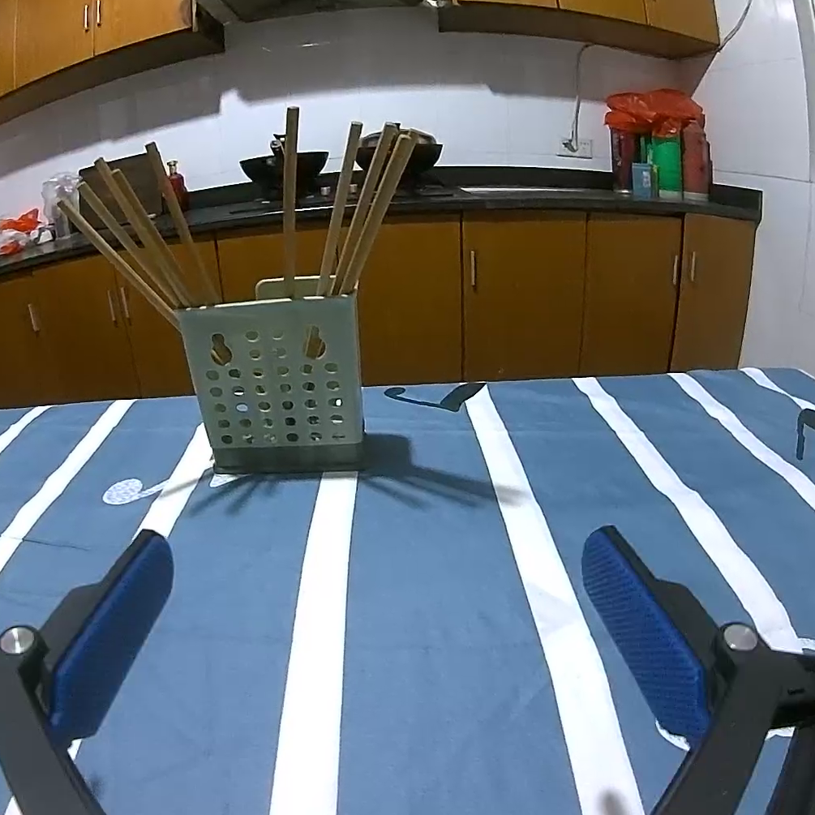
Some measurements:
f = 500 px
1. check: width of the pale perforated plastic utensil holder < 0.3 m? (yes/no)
Yes.
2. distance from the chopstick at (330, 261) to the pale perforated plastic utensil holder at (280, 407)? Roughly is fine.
Around 0.12 m.
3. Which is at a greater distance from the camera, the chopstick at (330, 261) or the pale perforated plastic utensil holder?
The pale perforated plastic utensil holder.
